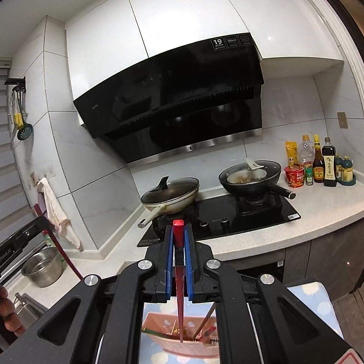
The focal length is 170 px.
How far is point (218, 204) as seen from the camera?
0.983 m

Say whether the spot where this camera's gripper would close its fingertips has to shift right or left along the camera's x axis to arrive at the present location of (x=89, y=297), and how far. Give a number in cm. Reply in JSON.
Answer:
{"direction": "left", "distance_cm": 3.6}

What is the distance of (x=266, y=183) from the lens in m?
0.654

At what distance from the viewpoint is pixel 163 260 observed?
0.272 feet

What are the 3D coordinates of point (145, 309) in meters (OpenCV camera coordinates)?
(-0.119, 0.421, 0.452)

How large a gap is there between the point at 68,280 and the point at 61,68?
3.608 feet

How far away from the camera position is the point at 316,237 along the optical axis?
0.504 m

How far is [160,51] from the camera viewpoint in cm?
58.4

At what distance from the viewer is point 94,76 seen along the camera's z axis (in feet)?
2.172

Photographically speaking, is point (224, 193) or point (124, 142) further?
point (224, 193)

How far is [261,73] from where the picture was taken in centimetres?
57.6

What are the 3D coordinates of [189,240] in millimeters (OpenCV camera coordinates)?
(5, 35, 99)

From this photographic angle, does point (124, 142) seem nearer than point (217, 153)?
Yes

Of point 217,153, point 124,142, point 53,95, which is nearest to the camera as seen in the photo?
point 53,95

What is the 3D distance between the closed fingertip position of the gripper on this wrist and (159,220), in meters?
0.821

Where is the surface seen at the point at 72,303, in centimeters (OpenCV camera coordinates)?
(-4.3, 4.8, 4.6)

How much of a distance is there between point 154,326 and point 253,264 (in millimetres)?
452

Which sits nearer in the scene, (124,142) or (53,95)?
(53,95)

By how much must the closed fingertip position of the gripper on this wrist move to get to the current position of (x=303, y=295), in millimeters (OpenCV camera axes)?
(350, 277, 192)

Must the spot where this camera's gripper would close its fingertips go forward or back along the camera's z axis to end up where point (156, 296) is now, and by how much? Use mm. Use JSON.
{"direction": "back", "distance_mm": 65}

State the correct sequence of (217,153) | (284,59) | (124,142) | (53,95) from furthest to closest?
1. (217,153)
2. (124,142)
3. (53,95)
4. (284,59)

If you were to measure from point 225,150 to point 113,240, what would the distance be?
840 millimetres

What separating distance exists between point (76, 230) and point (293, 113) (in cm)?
142.5

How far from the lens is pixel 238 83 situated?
2.055ft

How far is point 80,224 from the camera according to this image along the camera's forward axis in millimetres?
695

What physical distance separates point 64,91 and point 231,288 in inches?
40.17

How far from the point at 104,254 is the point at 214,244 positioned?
1.728 ft
